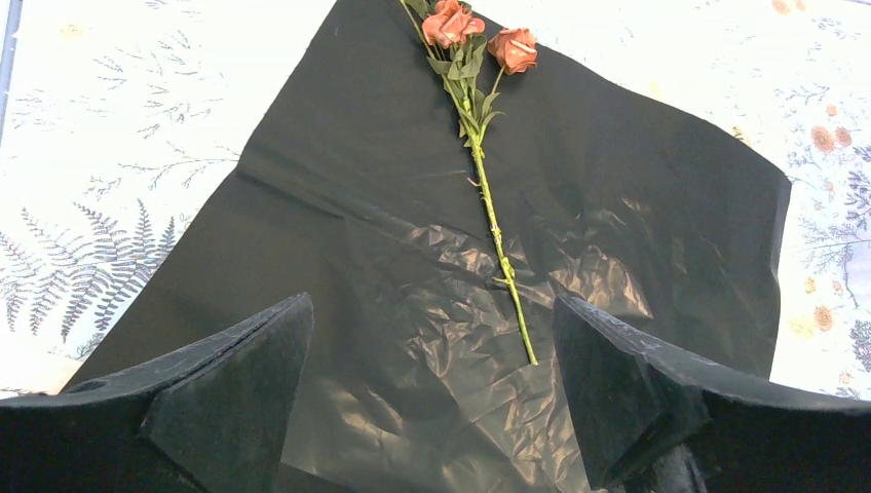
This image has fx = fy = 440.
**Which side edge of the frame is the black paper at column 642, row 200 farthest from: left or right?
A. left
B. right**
A.

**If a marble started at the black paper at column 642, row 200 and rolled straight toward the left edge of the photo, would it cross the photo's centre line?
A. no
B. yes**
B.

